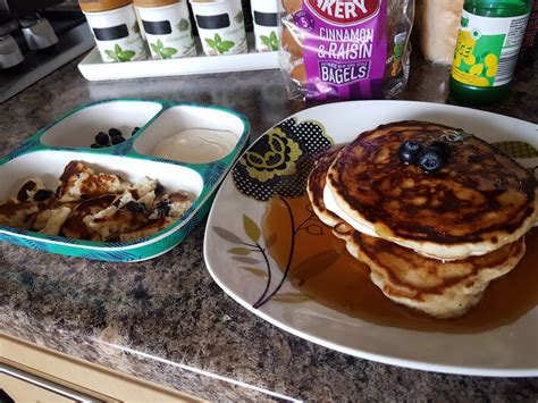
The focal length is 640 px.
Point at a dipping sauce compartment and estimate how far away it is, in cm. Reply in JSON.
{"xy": [192, 134], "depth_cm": 55.9}
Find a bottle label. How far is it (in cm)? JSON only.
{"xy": [487, 49], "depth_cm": 50.9}
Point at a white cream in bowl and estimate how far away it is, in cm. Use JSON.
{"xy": [196, 145], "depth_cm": 54.6}
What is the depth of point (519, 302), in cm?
39.9
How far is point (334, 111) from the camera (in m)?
0.530
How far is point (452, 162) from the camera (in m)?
0.443
